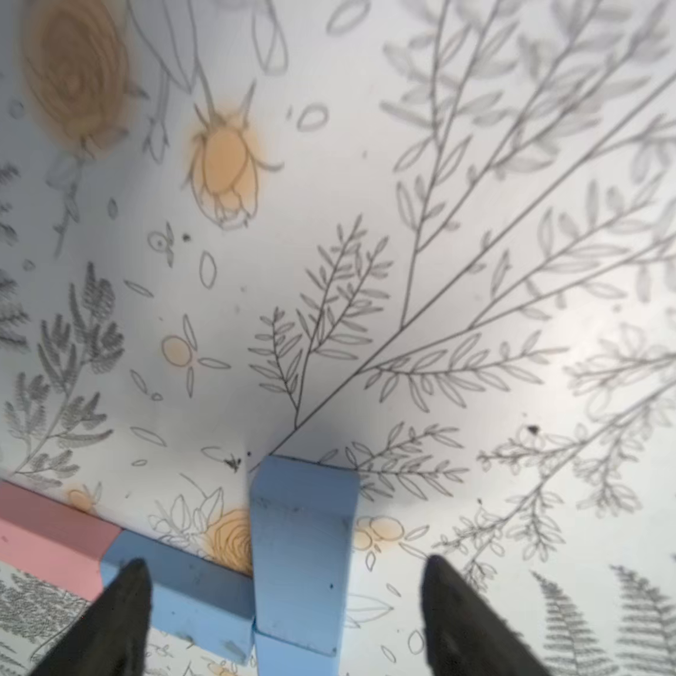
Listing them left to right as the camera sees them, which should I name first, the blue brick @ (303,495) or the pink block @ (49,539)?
the pink block
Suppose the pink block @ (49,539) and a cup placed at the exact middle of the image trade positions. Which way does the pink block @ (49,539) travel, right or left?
right
